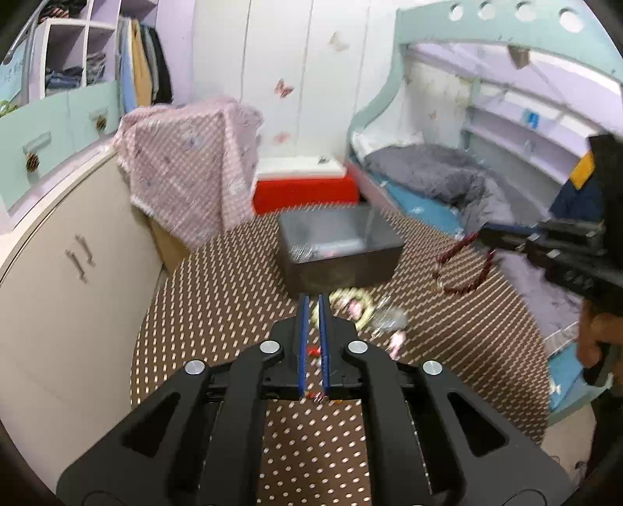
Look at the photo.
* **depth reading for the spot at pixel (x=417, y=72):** 1.37 metres
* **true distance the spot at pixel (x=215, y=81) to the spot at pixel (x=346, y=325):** 1.62 metres
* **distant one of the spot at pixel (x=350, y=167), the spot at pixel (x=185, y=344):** the spot at pixel (x=350, y=167)
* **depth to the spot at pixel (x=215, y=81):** 1.18 metres
